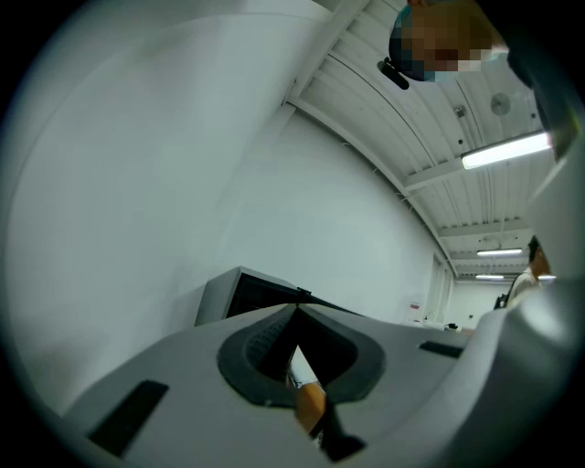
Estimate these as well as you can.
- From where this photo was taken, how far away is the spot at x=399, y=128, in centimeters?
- The spot at x=399, y=128 sits about 119.4 centimeters away.
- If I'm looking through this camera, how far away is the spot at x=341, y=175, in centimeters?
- About 147.0 centimeters from the camera.
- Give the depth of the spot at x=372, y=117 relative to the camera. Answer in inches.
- Estimated at 48.1 inches.
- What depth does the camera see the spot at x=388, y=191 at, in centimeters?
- About 185.3 centimeters.
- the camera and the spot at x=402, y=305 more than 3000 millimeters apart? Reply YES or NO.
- NO
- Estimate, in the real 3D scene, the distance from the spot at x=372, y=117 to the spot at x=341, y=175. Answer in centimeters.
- Somewhere around 85.5 centimeters.
